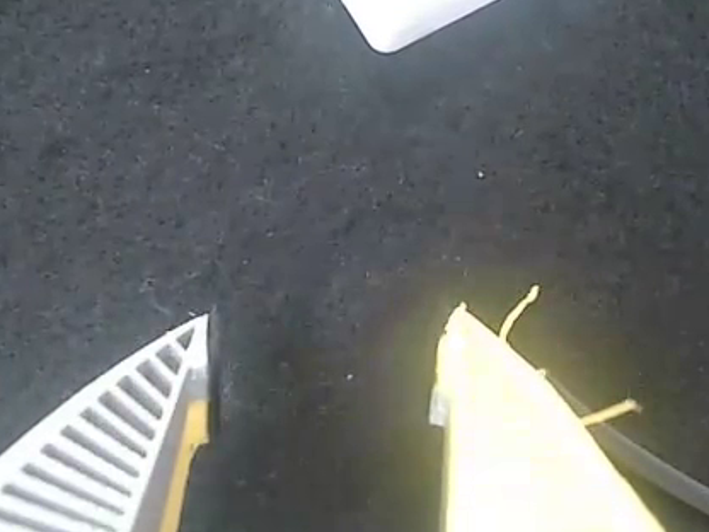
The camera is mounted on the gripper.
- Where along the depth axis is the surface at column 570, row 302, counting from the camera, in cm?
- 16.0 cm.
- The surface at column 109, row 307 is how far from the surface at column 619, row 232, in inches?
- 4.1 in.
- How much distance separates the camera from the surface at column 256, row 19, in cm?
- 15.9 cm.
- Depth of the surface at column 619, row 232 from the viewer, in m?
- 0.164 m.
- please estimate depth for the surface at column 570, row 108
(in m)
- 0.168 m.
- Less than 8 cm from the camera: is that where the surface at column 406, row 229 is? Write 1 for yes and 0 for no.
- 0
